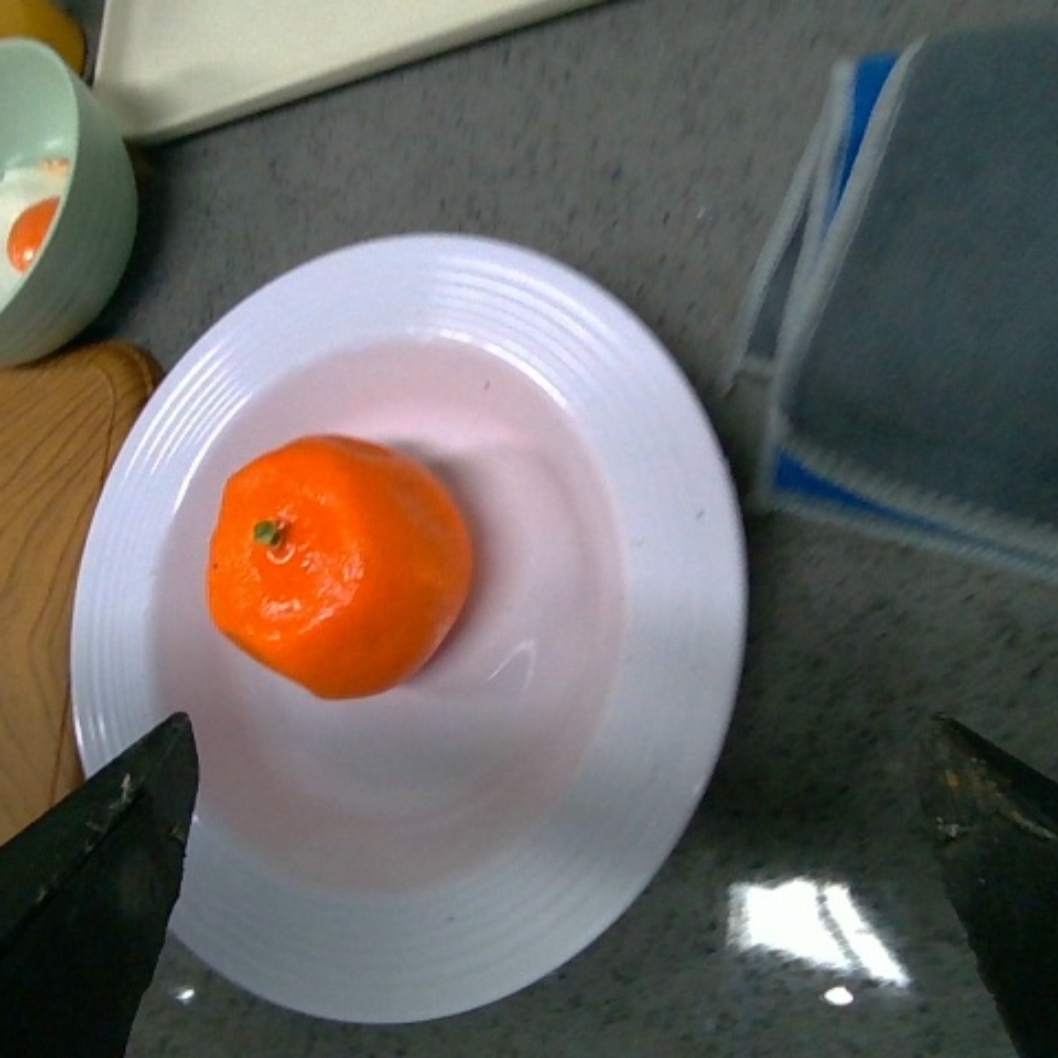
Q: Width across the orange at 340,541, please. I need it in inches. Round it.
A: 3 inches
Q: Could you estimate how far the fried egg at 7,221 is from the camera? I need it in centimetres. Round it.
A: 38 centimetres
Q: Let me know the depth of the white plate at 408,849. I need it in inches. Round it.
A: 9 inches
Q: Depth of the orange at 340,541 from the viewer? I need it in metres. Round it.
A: 0.22 metres
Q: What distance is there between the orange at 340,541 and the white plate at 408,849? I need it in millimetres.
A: 86 millimetres
